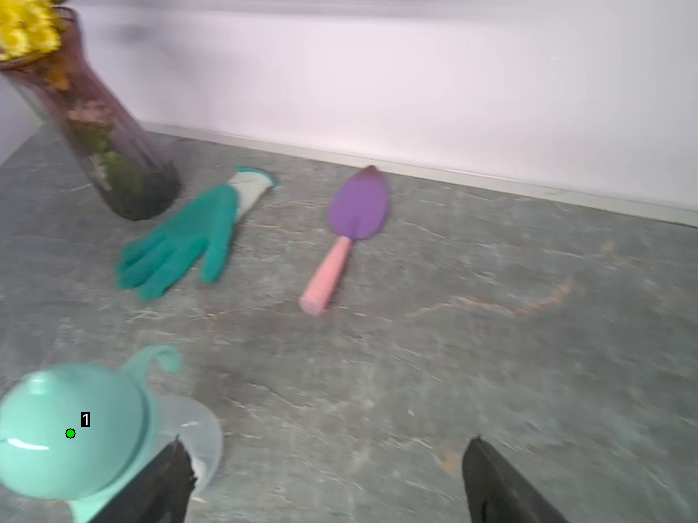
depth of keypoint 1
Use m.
Approximately 0.178 metres

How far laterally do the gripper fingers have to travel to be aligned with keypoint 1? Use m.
Left by 0.133 metres

